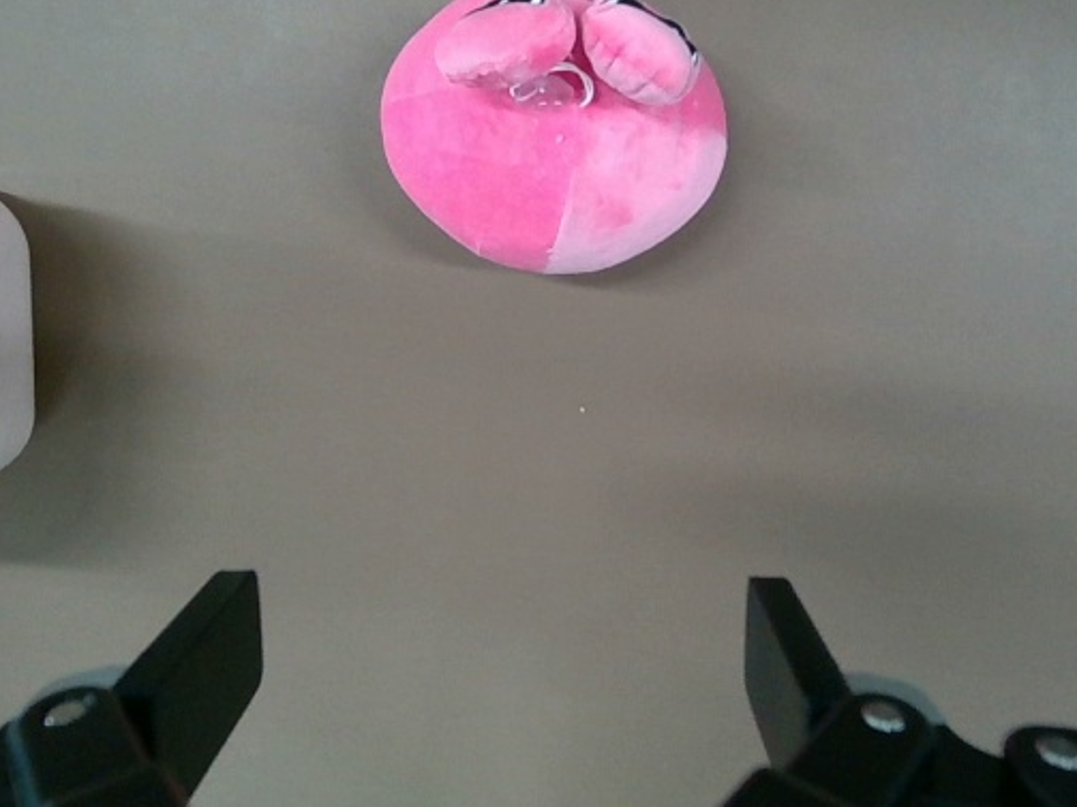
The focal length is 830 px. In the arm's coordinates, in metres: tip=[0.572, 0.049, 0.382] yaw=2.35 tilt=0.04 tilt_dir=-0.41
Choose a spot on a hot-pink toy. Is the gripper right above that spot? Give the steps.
Hot-pink toy: pixel (553, 120)
Where the gripper would land: (567, 311)
Offset right in the picture ≈ -0.001 m
Offset up in the picture ≈ 0.112 m
Picture right, in the arm's axes = (cos(yaw), sin(yaw)) = (cos(2.35), sin(2.35)) = (-0.703, 0.711)
Picture up, in the arm's axes = (-sin(yaw), cos(yaw)) = (-0.711, -0.703)
Move = offset right × picture right + offset up × picture up = -0.001 × (-0.703, 0.711) + 0.112 × (-0.711, -0.703) = (-0.079, -0.079) m
Target = tip + move = (0.572, 0.049) + (-0.079, -0.079) = (0.493, -0.030) m
Distance to move = √((-0.079)² + (-0.079)²) = 0.112 m
Lined up (within 0.02 m)? 0.112 ≥ 0.02, so no
